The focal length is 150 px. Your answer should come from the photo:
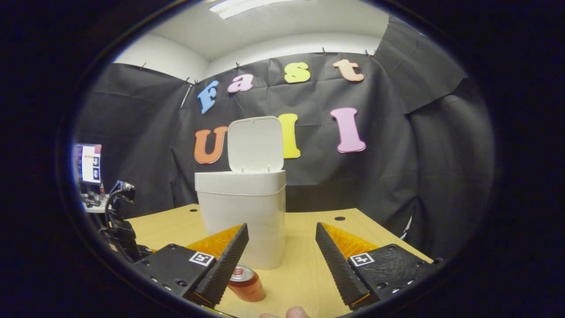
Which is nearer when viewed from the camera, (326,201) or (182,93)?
(326,201)

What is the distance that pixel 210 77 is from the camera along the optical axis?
1017 millimetres

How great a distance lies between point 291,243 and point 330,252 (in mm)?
399

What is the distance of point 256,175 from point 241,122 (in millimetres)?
274

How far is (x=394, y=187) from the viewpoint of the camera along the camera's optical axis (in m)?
0.625

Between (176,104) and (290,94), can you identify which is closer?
(290,94)

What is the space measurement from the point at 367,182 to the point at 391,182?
6.24 inches

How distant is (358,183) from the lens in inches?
27.24

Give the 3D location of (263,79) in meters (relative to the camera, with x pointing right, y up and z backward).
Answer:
(-0.163, 0.720, -0.877)

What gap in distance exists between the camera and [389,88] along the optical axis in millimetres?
610

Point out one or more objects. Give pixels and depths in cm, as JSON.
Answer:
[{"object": "garbage bin", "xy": [242, 212], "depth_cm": 25.5}]

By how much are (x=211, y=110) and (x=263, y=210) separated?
3.547 ft

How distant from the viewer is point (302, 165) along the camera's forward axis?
2.516 ft

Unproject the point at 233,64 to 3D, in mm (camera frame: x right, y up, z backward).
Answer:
(-557, 1221, -1079)

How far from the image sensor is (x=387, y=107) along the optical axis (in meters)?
0.626

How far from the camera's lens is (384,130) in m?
0.642

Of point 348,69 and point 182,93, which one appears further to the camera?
point 182,93

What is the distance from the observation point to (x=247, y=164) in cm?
44.5
